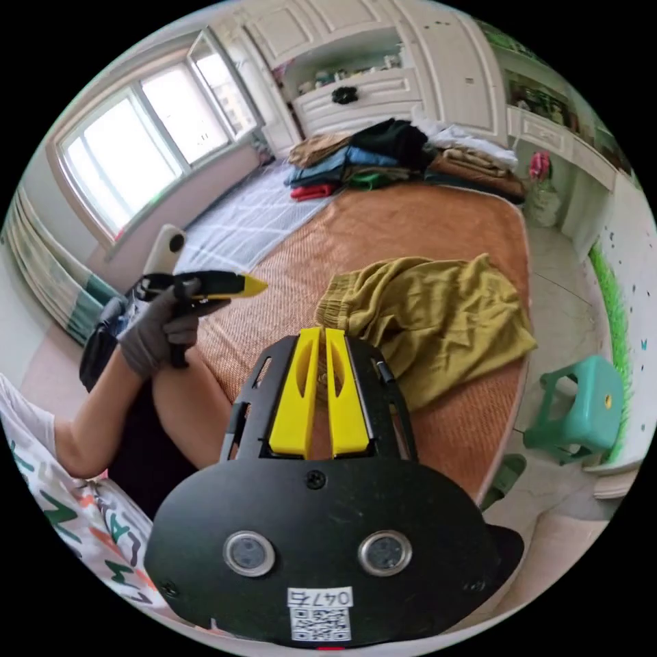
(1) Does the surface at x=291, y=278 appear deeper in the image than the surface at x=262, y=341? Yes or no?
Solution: Yes
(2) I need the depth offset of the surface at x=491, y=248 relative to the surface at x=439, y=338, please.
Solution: The gap is 0.070 m.
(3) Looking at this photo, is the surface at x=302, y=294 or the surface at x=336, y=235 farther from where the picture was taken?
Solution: Probably the surface at x=336, y=235.
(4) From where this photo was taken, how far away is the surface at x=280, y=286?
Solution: Roughly 0.478 m from the viewpoint.
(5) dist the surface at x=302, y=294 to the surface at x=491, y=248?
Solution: Around 0.482 m, point to point.
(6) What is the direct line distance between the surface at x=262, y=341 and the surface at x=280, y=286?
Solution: Around 0.162 m, point to point.
